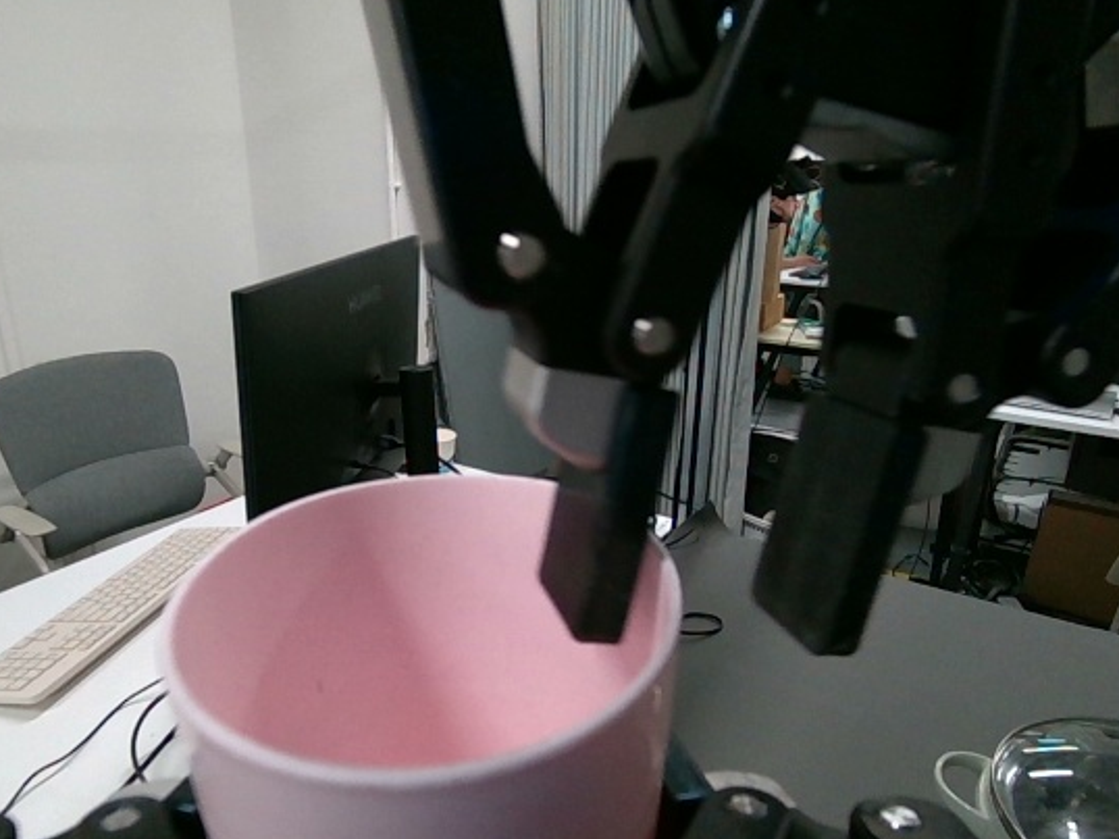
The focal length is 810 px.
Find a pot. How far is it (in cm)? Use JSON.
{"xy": [1072, 802], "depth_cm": 55.6}
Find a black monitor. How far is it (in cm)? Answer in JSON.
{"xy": [323, 334], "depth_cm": 85.6}
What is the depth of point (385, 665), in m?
0.14
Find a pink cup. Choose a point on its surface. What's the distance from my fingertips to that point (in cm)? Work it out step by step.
Where the fingertips would meet: pixel (461, 757), depth ~ 16.4 cm
Pink cup: pixel (475, 823), depth ~ 8.1 cm
Forward = object depth - fingertip depth = 8.1 - 16.4 = -8.3 cm
Right of the fingertips ~ 0.7 cm
Down from the fingertips ~ -2.5 cm
Distance = sqrt(forward**2 + right**2 + down**2) = sqrt((-8.3)**2 + 0.7**2 + (-2.5)**2) = 8.7 cm
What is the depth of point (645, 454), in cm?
11.3
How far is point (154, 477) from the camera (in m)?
1.98
